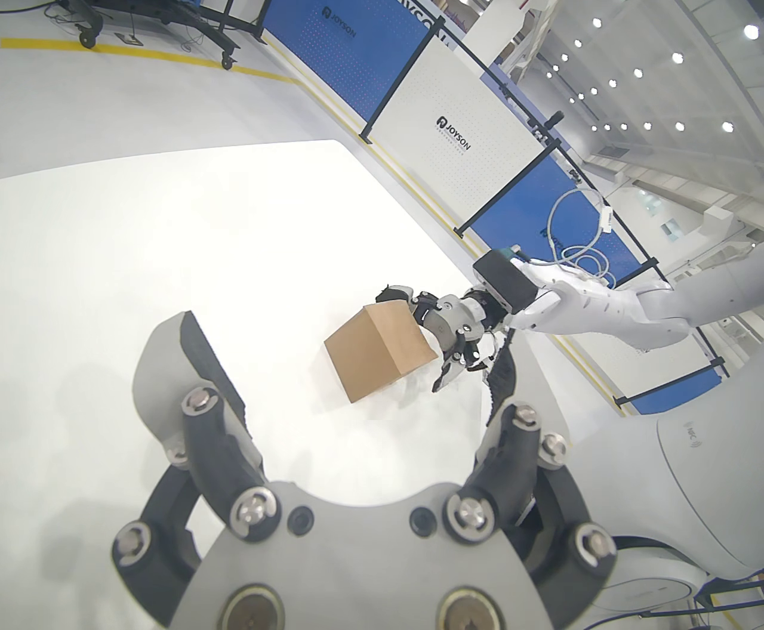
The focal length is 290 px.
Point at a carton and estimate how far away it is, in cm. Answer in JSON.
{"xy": [382, 352], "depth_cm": 28.6}
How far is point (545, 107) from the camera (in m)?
5.044
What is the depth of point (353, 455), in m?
0.291
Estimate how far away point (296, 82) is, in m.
2.739
